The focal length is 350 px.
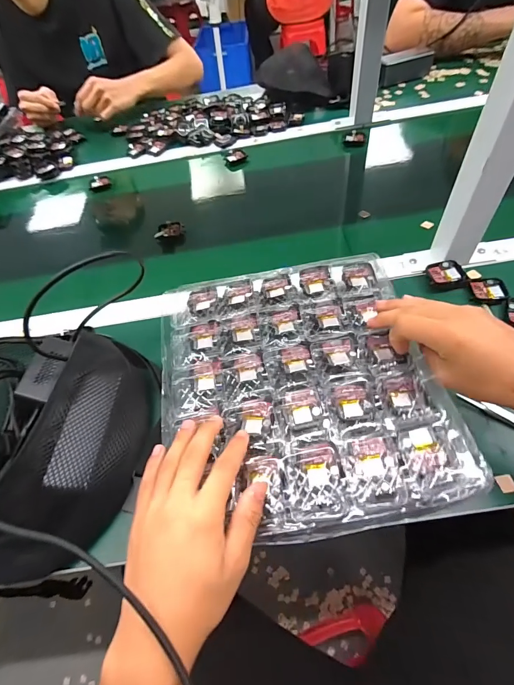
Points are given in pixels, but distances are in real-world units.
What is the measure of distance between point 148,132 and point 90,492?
0.798m

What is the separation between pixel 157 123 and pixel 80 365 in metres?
0.713

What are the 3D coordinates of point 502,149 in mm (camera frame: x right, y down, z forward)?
(248, -194, 350)

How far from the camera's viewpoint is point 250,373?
1.211 feet

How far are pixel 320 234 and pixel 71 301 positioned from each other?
1.565ft

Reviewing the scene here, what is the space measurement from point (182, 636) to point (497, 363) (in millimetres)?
299

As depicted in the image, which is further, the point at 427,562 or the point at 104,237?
the point at 104,237

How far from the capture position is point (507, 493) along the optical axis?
1.084ft

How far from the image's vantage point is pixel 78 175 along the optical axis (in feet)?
2.547

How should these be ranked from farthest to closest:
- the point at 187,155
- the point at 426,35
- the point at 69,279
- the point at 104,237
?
the point at 104,237
the point at 426,35
the point at 187,155
the point at 69,279

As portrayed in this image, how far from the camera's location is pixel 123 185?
1.226 meters

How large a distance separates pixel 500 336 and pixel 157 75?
3.375 feet

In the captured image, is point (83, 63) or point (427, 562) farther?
point (83, 63)

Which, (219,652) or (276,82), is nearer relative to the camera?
(219,652)

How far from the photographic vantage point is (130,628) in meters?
0.232

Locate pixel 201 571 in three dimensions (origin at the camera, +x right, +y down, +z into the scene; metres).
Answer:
(-0.037, 0.155, 0.235)

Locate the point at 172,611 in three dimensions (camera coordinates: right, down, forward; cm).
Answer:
(-5.5, 17.6, 22.6)

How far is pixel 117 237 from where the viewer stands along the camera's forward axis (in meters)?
1.319

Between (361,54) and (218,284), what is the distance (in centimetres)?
55.7

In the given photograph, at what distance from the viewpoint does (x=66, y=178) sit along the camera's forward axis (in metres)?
0.768

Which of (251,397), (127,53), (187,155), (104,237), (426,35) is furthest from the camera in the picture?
(104,237)

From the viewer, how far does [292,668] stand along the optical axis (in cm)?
44.6

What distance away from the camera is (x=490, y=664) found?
15.66 inches
